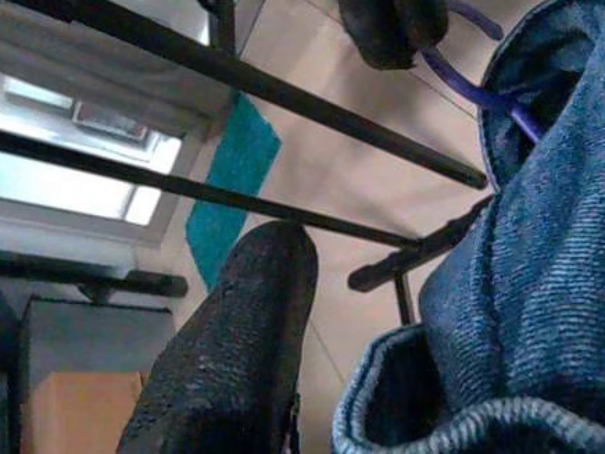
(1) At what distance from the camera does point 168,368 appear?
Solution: The depth is 6.5cm.
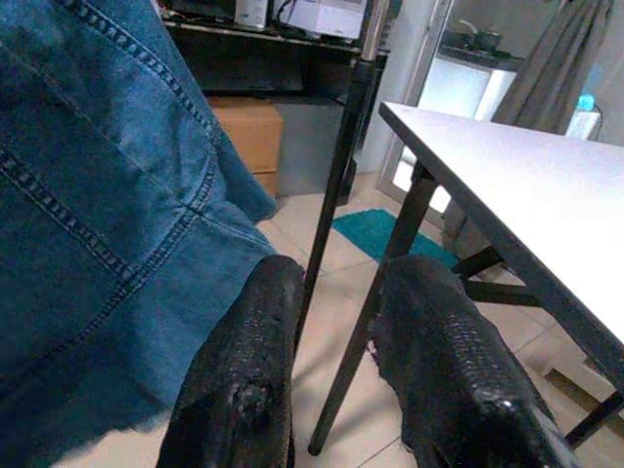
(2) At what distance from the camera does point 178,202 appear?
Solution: The depth is 19.5cm.
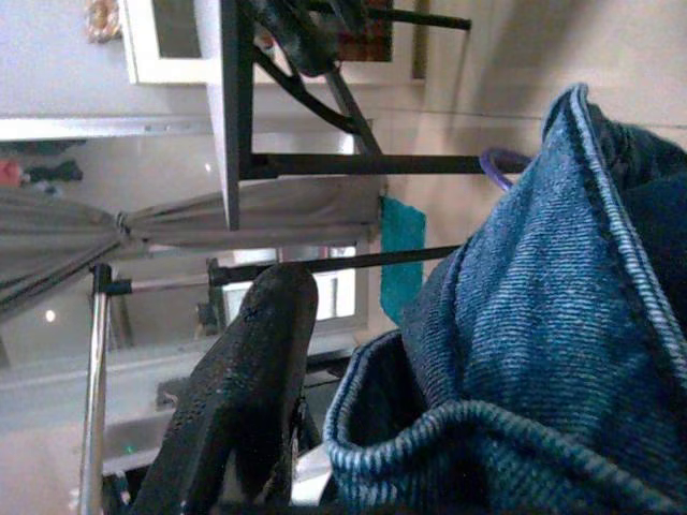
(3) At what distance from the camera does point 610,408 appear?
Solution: The depth is 6.3cm.
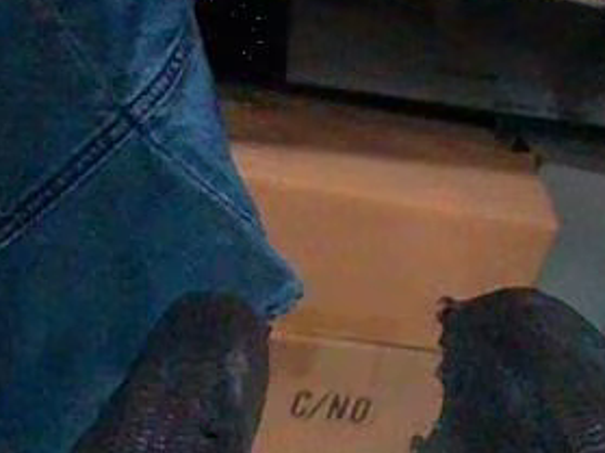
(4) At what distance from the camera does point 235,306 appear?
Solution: The depth is 9.3cm.
